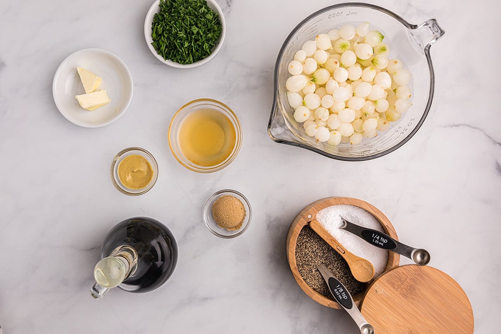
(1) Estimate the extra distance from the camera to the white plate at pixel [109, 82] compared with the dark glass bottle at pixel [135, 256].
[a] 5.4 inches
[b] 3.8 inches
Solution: b
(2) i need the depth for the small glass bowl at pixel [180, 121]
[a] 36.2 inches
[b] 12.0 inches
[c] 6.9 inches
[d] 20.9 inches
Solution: d
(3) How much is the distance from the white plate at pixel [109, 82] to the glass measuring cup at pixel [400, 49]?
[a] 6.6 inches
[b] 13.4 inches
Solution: b
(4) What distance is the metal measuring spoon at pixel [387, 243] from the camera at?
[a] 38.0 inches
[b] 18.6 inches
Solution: b
